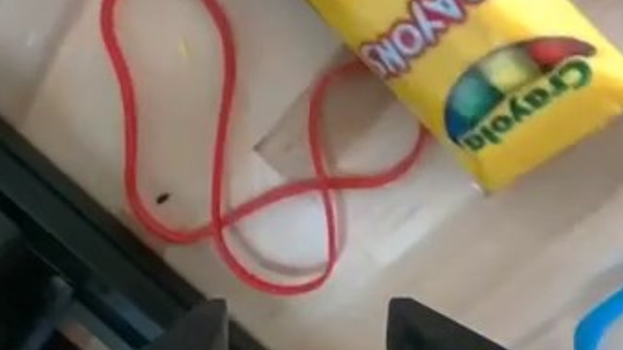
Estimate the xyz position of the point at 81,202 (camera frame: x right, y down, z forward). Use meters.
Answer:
(-0.061, 0.007, 0.153)

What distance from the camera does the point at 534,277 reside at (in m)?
0.137

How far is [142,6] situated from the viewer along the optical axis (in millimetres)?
135

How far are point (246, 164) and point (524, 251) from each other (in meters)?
0.067

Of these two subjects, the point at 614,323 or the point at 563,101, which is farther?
the point at 614,323

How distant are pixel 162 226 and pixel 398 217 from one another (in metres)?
0.063

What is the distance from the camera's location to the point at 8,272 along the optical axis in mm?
130

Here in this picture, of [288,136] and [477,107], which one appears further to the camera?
[288,136]

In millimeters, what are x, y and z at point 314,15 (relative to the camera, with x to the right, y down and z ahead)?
(0, -33, 127)

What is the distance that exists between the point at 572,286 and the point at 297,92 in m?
0.075

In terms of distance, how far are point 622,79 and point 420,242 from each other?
5.7 centimetres

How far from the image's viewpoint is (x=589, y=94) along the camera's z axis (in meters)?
0.100

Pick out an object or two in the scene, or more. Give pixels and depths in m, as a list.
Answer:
- yellow crayon box (469,37): 0.100 m

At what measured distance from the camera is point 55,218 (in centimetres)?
14.3

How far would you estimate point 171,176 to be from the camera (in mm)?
150

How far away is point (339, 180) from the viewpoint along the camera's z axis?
139mm

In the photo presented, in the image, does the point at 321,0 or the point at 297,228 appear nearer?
the point at 321,0

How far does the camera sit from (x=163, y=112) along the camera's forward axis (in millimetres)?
144
